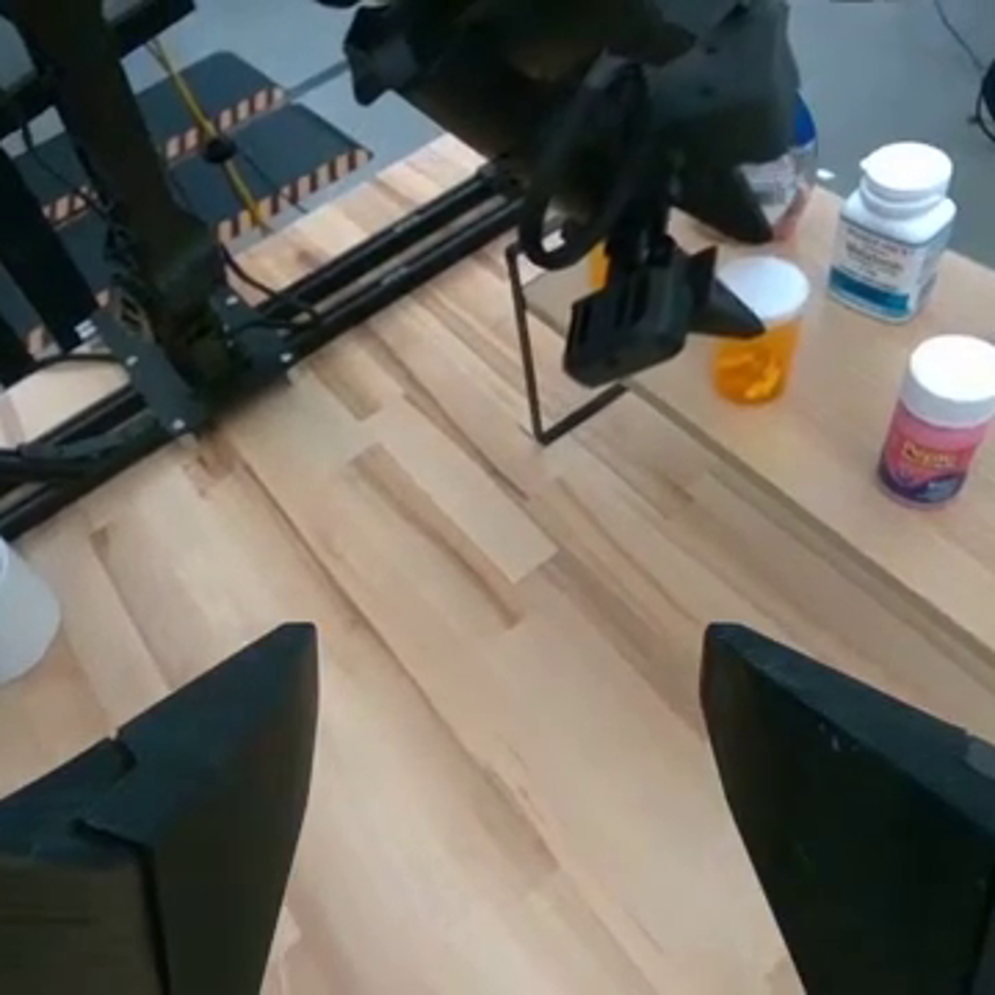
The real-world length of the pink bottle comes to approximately 82 millimetres.
